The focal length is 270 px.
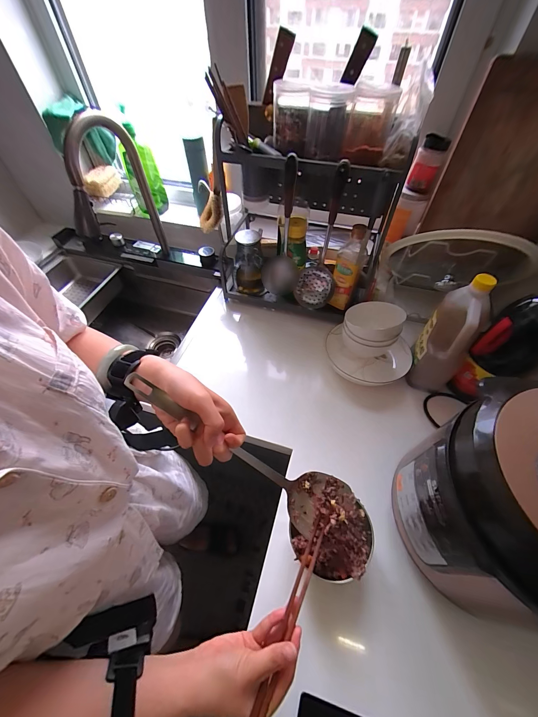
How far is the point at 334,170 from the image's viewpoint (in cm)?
55.7

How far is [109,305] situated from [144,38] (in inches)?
32.22

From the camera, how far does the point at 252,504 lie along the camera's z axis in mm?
1232

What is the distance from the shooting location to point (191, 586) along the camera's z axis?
1.04 meters

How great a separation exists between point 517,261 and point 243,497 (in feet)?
4.13

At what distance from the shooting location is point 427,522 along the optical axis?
0.36 m

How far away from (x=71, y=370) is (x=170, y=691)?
0.35 metres

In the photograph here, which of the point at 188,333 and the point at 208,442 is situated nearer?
the point at 208,442

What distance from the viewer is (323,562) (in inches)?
16.26

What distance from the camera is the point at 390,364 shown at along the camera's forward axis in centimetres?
68.4

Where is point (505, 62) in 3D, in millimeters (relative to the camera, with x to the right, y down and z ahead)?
(405, -507, 469)

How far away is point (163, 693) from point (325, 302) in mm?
744

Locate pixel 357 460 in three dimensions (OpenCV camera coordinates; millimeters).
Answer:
(506, 582, 1559)

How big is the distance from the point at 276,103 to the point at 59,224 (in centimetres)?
95.8

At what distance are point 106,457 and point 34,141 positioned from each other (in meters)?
1.12

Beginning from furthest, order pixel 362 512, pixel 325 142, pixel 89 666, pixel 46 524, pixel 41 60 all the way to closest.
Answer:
pixel 41 60 > pixel 325 142 > pixel 362 512 > pixel 89 666 > pixel 46 524

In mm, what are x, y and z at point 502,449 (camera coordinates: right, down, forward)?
(262, 103, 308)

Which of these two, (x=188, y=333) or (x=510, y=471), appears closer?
(x=510, y=471)

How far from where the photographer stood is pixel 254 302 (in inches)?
32.20

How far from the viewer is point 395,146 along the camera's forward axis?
1.768 feet

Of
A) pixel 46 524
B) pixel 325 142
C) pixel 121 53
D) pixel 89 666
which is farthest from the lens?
pixel 121 53

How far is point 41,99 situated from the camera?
0.74m

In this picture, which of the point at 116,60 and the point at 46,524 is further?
the point at 116,60
